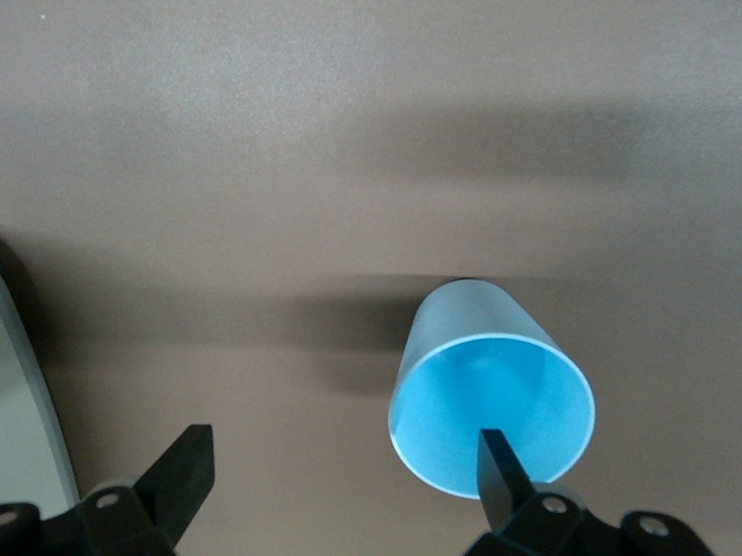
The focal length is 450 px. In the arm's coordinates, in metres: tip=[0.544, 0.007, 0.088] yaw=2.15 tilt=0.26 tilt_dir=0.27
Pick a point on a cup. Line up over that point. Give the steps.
Cup: at (480, 367)
Going straight down, the gripper lands at: (369, 337)
Error right in the picture ≈ 0.063 m
Error up in the picture ≈ -0.016 m
Picture right, in the arm's axes = (cos(yaw), sin(yaw)) = (cos(2.15), sin(2.15)) = (-0.547, 0.837)
Picture up, in the arm's axes = (-sin(yaw), cos(yaw)) = (-0.837, -0.547)
Move = error right * picture right + error up * picture up = 0.063 * (-0.547, 0.837) + (-0.016) * (-0.837, -0.547) = (-0.021, 0.061) m
Goal = tip + move = (0.544, 0.007) + (-0.021, 0.061) = (0.523, 0.068) m
Length of the move = sqrt((-0.021)^2 + 0.061^2) = 0.065 m
Lined up before moving (within 0.02 m)? 0.065 >= 0.02, so no
